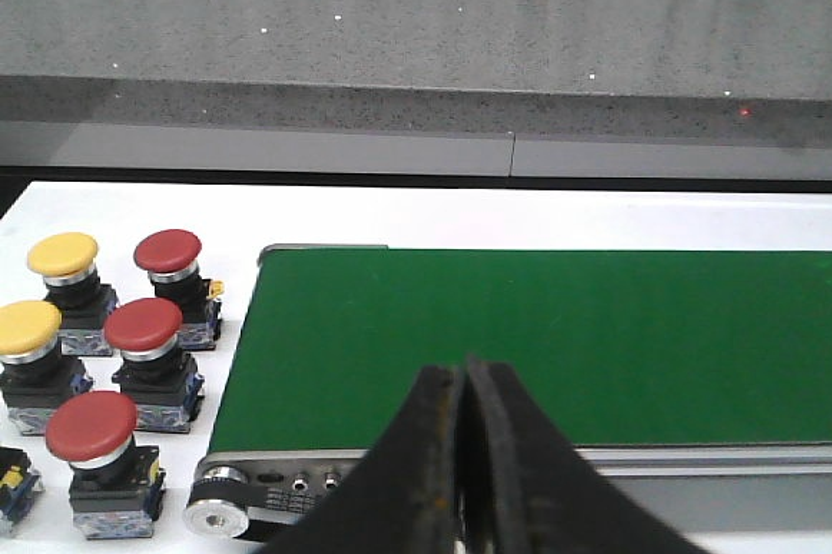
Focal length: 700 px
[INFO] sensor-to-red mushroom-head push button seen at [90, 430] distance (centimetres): 31.6
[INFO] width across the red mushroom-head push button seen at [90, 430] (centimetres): 3.7
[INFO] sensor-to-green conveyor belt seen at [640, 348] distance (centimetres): 37.7
